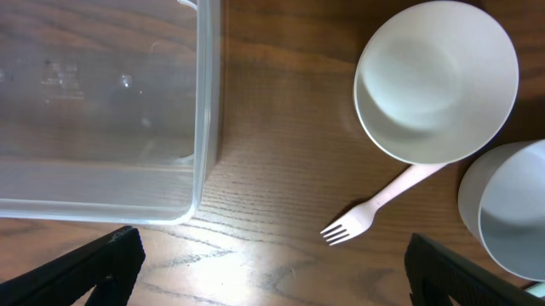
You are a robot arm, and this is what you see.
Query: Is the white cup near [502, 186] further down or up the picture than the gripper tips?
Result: In the picture, the white cup near [502, 186] appears further up.
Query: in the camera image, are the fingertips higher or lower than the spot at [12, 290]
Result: The fingertips are higher in the camera image.
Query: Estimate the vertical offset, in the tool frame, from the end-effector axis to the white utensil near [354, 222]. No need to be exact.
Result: It's 10 cm down in the gripper's frame.
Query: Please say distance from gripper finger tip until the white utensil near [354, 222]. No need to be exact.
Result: Looks like 19 cm.
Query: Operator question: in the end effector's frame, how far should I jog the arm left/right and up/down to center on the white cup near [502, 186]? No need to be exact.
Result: You'd move 22 cm right and 7 cm down.
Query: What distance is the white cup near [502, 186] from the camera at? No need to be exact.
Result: I'd estimate 26 cm.
